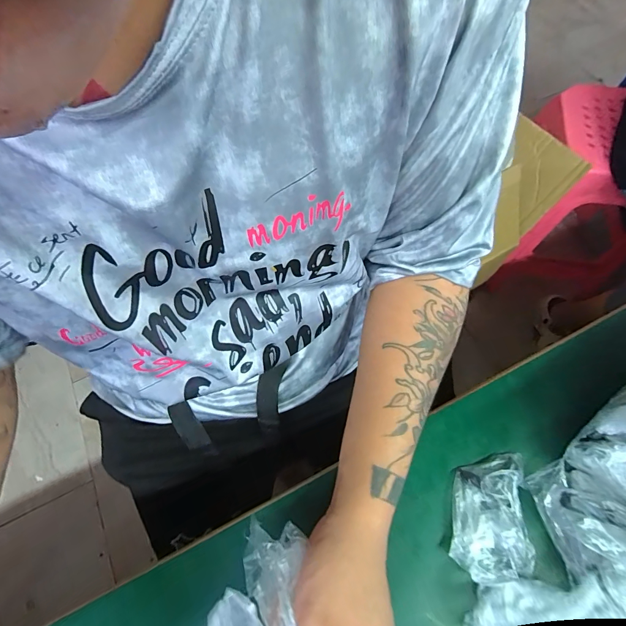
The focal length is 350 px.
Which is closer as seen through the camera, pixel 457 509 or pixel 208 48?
pixel 208 48

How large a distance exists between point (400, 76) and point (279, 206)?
3.63 inches

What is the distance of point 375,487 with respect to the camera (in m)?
0.26

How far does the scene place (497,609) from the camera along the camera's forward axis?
0.24 m

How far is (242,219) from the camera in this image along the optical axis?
0.22m

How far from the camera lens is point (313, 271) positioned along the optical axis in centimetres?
27.1

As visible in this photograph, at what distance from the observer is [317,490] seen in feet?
1.01

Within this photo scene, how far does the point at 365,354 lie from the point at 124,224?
0.751ft

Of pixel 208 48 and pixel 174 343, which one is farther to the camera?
pixel 174 343

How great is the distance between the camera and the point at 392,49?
16.8 centimetres

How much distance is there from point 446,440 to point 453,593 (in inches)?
4.54

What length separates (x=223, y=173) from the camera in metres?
0.20

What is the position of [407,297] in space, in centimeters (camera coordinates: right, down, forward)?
(8.5, -1.4, 31.9)

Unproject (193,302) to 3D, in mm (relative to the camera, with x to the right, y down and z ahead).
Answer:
(-94, -8, 277)

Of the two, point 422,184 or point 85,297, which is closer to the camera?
point 85,297

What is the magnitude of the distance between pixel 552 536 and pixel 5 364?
1.607 ft

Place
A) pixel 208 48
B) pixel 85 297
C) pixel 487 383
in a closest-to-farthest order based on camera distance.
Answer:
pixel 208 48, pixel 85 297, pixel 487 383

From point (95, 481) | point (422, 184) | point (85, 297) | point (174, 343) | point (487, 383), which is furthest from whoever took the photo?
point (95, 481)

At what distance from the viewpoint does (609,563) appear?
0.24 metres

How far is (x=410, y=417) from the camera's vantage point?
0.29 m

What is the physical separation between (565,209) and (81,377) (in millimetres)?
1435

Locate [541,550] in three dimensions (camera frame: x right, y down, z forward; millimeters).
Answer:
(182, 189, 280)

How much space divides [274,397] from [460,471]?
0.18 m
